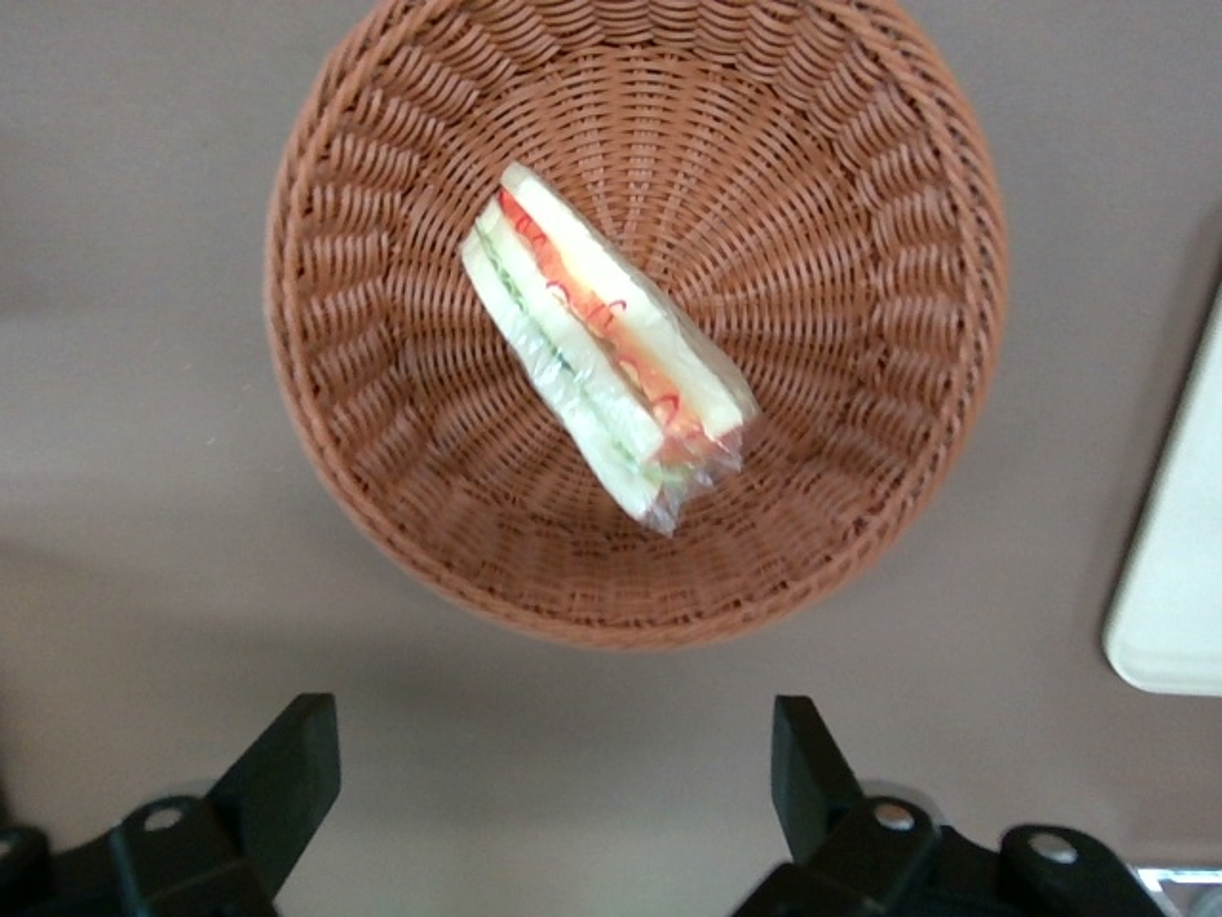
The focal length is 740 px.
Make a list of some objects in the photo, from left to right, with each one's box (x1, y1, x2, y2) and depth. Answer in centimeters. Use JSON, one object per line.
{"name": "brown wicker basket", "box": [267, 0, 1006, 648], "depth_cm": 31.2}
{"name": "wrapped sandwich", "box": [462, 162, 758, 535], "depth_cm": 23.9}
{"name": "white plastic tray", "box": [1104, 294, 1222, 695], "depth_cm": 39.8}

